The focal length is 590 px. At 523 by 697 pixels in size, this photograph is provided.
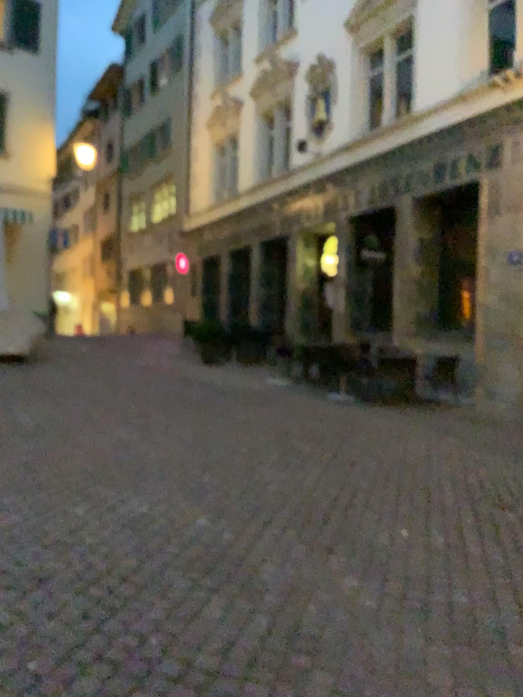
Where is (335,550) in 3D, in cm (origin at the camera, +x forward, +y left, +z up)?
(331, -42, -117)

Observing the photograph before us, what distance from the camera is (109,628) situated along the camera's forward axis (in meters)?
2.35

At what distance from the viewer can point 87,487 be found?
3.90m

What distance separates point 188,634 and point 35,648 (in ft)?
1.88

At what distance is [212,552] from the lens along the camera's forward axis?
313 centimetres

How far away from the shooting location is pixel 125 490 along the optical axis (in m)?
3.93

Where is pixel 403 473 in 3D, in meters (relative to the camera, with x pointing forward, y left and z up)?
(4.94, -1.20, -1.11)

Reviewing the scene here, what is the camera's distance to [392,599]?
2789 millimetres

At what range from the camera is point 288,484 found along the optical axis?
4398 mm

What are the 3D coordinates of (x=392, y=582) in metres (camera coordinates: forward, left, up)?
(2.95, -0.66, -1.21)

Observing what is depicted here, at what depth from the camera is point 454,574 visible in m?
3.11

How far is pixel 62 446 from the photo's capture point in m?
4.75

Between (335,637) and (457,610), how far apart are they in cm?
68

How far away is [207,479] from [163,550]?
1.24 metres

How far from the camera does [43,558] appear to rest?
9.43 ft
